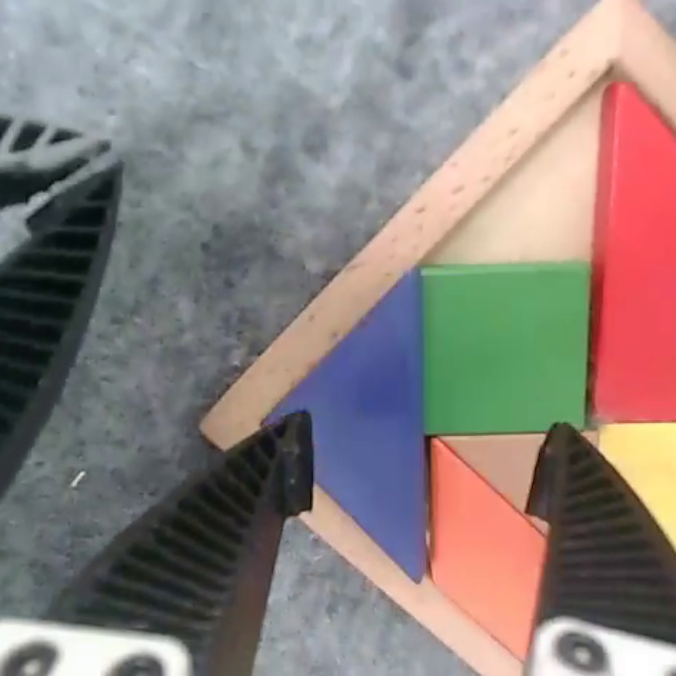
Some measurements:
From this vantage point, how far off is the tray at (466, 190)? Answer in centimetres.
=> 13.2 cm
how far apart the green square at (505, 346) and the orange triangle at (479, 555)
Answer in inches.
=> 1.9 in
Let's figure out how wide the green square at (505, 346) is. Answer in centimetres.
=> 3.4 cm
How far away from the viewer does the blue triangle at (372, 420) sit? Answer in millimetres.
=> 139 mm
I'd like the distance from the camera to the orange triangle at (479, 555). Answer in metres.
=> 0.145 m
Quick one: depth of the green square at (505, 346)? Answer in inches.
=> 5.4 in
